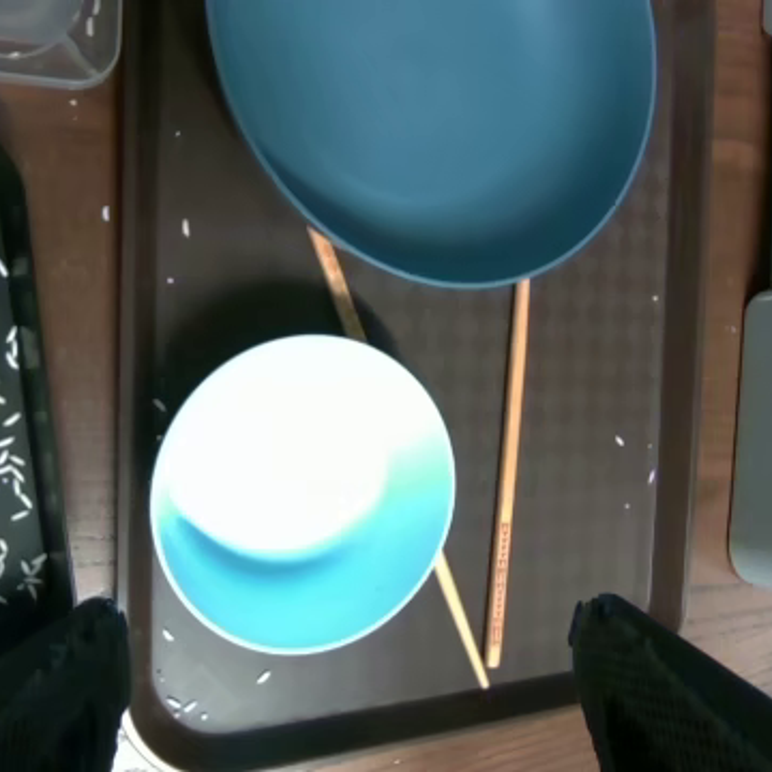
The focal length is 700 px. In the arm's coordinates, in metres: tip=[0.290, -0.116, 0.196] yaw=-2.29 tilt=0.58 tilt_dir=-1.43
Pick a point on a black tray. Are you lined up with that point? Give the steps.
Black tray: pixel (387, 689)
Going straight down, the gripper lands at: (157, 468)
Offset right in the image ~ 0.111 m
Offset up in the image ~ -0.114 m
Image right, in the arm's axes = (cos(yaw), sin(yaw)) = (cos(-2.29), sin(-2.29)) = (-0.659, -0.752)
Image up, in the arm's axes = (-sin(yaw), cos(yaw)) = (0.752, -0.659)
Move = offset right * image right + offset up * image up = 0.111 * (-0.659, -0.752) + (-0.114) * (0.752, -0.659) = (-0.159, -0.008) m
Target = tip + move = (0.290, -0.116) + (-0.159, -0.008) = (0.131, -0.124) m
Length of the move = sqrt((-0.159)**2 + (-0.008)**2) = 0.159 m
Lined up (within 0.02 m)? 0.159 >= 0.02, so no
